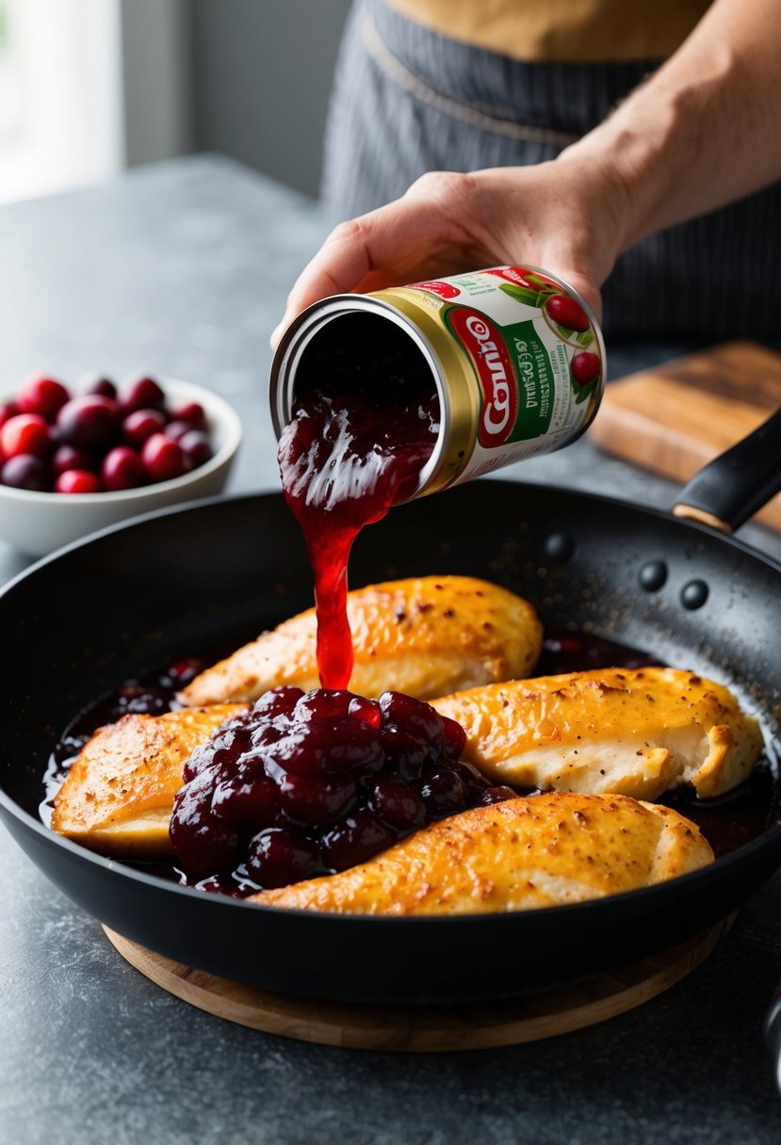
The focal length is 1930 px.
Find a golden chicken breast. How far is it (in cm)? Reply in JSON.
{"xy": [512, 860], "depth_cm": 64.0}
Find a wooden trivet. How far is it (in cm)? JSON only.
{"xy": [424, 1021], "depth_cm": 62.1}
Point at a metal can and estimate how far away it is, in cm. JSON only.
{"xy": [469, 361], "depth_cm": 64.4}
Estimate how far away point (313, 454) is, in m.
0.70
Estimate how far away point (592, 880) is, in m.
0.63
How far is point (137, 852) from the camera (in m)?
0.69
